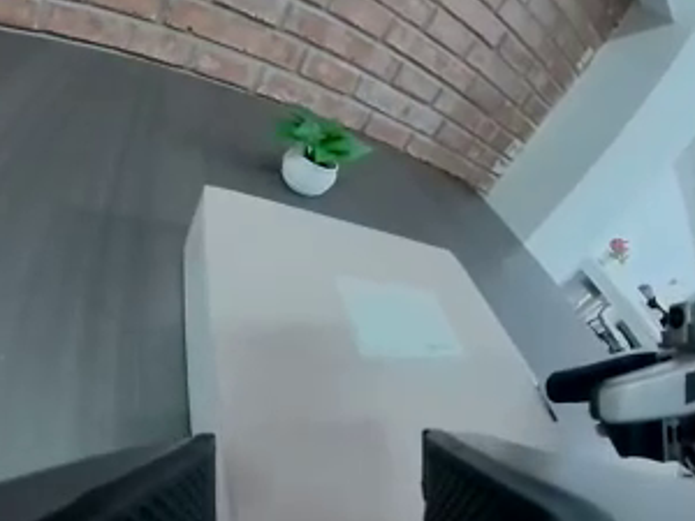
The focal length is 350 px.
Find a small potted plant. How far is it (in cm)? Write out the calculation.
Pixel: (320, 144)
Endpoints: (285, 119), (338, 178)
Apparent size = √((338 - 285)² + (178 - 119)²) = 79 px
Actual size ≈ 8.5 cm
Distance = focal length · actual size / apparent size = 350 · 8.5 / 79 = 37.7 cm
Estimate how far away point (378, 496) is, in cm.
12.5
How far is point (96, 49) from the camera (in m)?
0.43
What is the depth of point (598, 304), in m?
1.49
